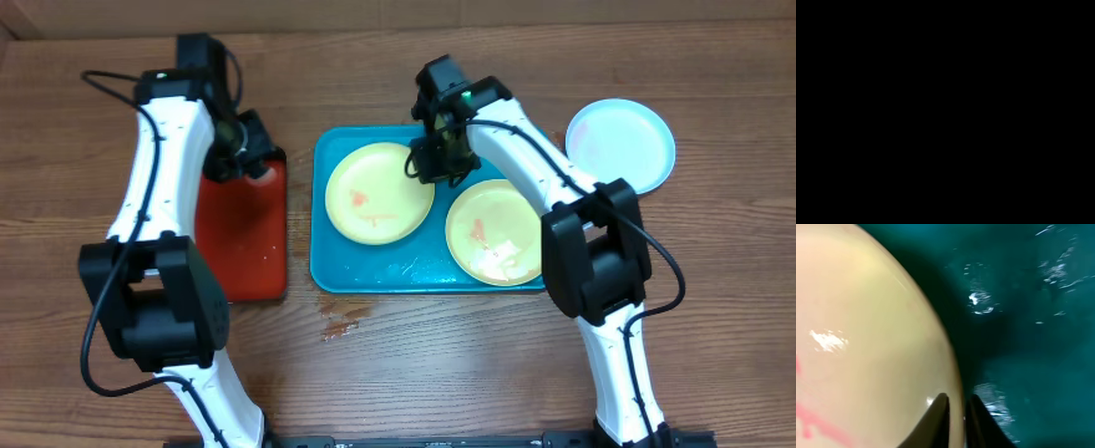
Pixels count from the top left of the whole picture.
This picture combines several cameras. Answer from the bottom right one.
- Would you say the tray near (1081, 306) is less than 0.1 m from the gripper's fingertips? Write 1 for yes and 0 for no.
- 1
